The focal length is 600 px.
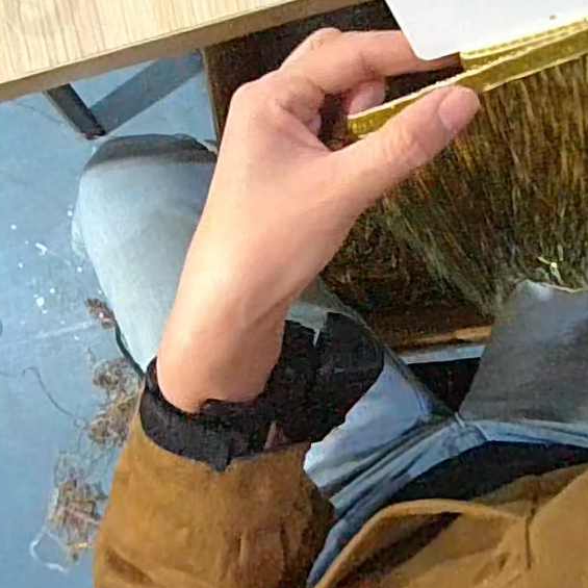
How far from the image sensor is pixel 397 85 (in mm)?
247

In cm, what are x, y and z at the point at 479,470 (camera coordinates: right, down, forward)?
(12.3, 11.4, 41.5)

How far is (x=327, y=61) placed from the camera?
0.727 feet

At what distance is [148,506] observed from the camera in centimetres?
28.8

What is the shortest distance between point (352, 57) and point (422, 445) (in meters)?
0.314

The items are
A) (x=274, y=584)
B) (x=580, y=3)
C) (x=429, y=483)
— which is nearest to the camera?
(x=580, y=3)

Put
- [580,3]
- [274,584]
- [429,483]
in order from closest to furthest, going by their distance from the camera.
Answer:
[580,3], [274,584], [429,483]

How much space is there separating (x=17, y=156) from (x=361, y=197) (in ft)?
3.480

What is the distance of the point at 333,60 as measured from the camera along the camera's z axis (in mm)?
221

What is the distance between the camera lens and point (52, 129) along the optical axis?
1.084 meters

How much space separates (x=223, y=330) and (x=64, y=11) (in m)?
0.209

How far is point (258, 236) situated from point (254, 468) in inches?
4.56

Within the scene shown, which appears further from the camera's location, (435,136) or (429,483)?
(429,483)

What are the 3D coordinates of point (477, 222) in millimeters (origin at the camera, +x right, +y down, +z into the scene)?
(158, -64, 515)

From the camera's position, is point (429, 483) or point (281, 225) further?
point (429, 483)

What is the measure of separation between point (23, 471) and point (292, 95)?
4.054 ft

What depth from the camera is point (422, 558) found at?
297 millimetres

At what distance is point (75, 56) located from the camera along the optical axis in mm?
311

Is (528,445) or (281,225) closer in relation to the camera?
(281,225)

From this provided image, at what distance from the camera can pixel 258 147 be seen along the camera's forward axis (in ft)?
0.723

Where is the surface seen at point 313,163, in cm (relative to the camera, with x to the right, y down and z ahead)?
(0.7, -4.8, 21.6)

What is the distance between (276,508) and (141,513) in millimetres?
62

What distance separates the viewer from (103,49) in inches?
12.23
